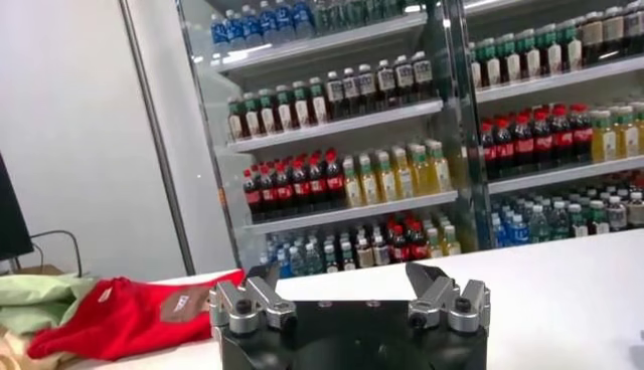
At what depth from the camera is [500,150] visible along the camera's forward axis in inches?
50.72

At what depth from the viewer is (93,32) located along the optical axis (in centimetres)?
194.7

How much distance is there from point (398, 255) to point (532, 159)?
64.9 centimetres

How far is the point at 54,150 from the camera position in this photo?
2.09 metres

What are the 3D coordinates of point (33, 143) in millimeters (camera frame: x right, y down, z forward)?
(-1838, -299, 2094)

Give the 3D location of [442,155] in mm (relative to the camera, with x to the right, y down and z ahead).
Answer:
(499, -145, 1374)

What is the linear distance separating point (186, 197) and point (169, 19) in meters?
1.05

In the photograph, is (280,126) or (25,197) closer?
(280,126)

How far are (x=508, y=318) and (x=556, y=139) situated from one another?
3.835ft

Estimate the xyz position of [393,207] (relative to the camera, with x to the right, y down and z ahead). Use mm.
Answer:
(286, 69, 1322)

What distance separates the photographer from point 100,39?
6.395 ft

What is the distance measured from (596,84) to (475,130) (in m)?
0.84

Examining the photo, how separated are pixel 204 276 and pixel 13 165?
7.507 ft

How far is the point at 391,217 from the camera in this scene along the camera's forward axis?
1504mm

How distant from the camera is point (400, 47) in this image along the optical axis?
58.60 inches

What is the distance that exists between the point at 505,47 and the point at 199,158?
168.4 cm

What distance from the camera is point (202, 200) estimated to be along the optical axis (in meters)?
2.08

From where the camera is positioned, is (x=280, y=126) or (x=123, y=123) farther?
(x=123, y=123)

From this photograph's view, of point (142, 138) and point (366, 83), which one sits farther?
point (142, 138)

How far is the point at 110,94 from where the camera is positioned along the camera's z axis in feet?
6.55

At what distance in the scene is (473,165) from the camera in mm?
1194
